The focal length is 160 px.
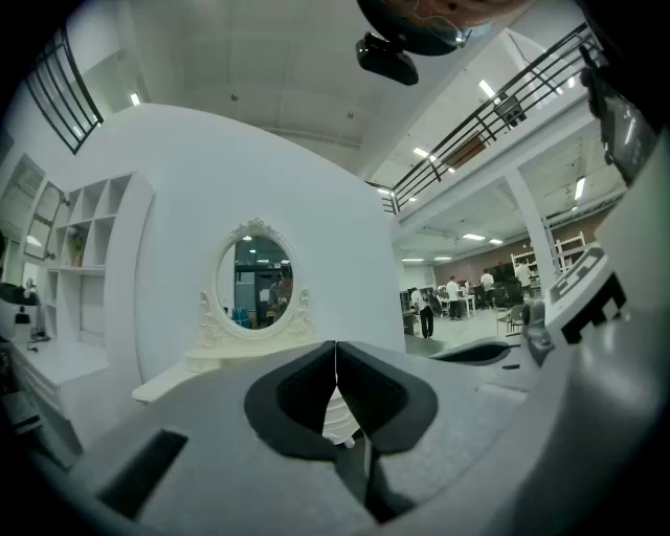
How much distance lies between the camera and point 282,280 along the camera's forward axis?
38.20 inches

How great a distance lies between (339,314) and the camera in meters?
1.040

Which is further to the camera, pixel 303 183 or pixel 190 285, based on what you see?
pixel 303 183

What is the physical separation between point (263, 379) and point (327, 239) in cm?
109.6

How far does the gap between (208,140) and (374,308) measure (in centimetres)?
199.6

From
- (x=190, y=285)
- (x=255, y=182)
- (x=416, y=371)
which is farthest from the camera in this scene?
(x=255, y=182)

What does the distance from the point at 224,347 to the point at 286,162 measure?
1.404 meters

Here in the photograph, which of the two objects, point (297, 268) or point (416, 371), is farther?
point (297, 268)

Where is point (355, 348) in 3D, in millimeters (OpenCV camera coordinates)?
(13, 53, 94)

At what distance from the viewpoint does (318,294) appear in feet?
3.349

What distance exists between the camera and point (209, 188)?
34.95 inches

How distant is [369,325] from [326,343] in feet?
3.594

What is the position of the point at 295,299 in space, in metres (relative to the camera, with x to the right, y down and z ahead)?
(-0.242, 0.213, 0.951)

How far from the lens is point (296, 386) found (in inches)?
2.54

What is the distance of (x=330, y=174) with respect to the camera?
4.217 feet

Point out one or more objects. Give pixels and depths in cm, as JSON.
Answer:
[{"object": "table", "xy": [200, 367], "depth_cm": 59.3}]

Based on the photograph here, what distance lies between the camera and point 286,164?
1.147 meters

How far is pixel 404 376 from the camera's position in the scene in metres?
0.059
